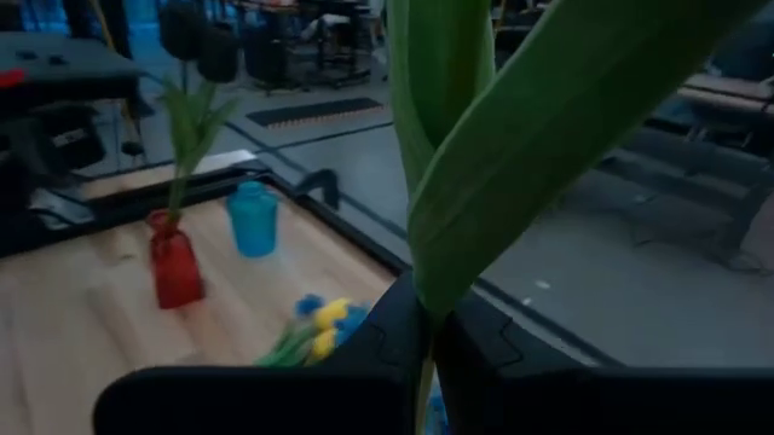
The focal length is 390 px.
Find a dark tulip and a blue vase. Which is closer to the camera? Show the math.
Dark tulip: at (219, 59), depth ≈ 31.8 cm
Blue vase: at (250, 203), depth ≈ 51.9 cm
Compare the depths: 31.8 < 51.9
Closer: dark tulip
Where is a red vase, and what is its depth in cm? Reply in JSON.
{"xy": [173, 259], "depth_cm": 44.2}
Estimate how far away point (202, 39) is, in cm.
31.2
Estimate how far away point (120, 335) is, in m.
0.419
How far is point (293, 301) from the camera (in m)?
0.486
